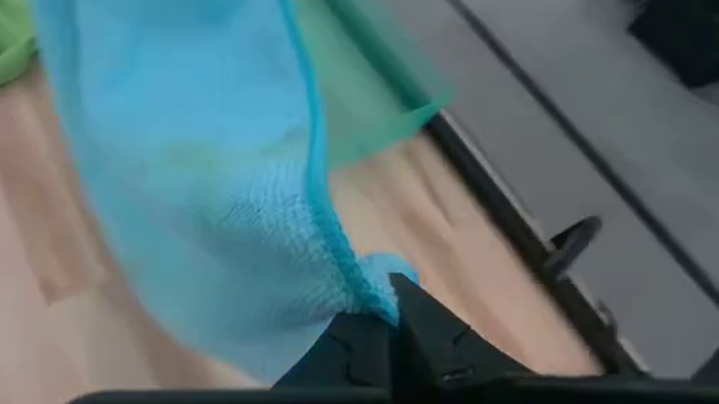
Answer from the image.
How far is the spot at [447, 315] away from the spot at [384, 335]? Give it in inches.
0.6 inches

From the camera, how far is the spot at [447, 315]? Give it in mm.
82 millimeters

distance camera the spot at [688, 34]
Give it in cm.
252.9 centimeters

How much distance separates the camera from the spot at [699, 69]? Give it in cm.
253.9 centimeters

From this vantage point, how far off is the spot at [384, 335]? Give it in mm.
74 millimeters

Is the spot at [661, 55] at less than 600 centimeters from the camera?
yep

